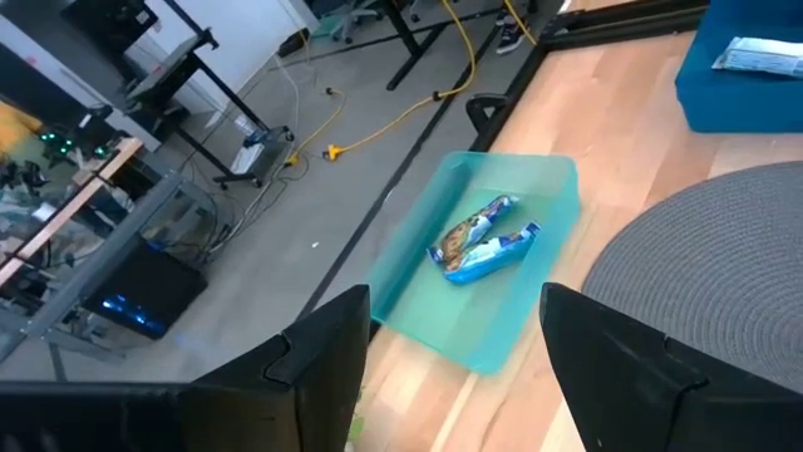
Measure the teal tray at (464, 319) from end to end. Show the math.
Real span ≈ 25.5 cm
Edges: (425, 343), (518, 156)
Span in pixels = sqrt((518 - 425)^2 + (343 - 156)^2) = 209 px
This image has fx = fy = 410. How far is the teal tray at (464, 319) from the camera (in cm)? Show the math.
Distance = focal length * real span / span in pixels = 410 * 25.5 / 209 = 50.0 cm
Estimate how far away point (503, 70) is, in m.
2.479
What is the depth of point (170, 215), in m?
3.279
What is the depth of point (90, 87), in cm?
336.4
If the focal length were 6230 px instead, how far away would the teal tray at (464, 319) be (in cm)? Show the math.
Distance = focal length * real span / span in pixels = 6230 * 25.5 / 209 = 760.1 cm
